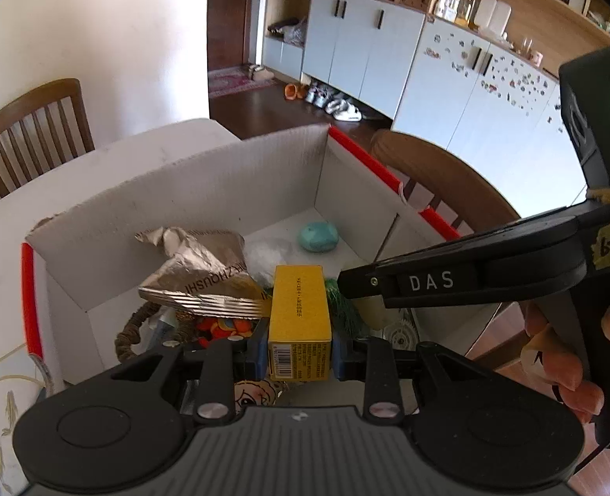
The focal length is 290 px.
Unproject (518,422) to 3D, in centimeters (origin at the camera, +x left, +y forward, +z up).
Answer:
(-4.9, 4.4, -3.9)

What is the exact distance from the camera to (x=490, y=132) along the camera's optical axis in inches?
51.21

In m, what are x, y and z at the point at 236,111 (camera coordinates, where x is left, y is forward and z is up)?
(0.507, 1.992, 1.026)

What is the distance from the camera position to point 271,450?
0.153ft

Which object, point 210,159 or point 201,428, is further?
point 210,159

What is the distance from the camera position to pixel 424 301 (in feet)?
0.334

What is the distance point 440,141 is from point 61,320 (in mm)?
1907

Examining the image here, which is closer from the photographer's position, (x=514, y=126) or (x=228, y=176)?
(x=228, y=176)

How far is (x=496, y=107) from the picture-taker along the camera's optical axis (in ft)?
3.921

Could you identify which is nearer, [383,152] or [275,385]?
[275,385]

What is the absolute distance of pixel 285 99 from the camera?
2.207 metres

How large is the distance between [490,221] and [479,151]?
1.355 m

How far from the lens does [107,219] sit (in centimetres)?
18.1

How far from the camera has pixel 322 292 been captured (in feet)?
0.506

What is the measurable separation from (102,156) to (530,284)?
50.9cm

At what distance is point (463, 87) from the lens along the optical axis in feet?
4.202

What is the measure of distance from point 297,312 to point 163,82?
117.9 centimetres

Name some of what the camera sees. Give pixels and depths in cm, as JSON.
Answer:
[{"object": "yellow carton", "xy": [298, 314], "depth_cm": 13.8}, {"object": "open white cardboard box", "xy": [209, 189], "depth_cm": 22.8}]
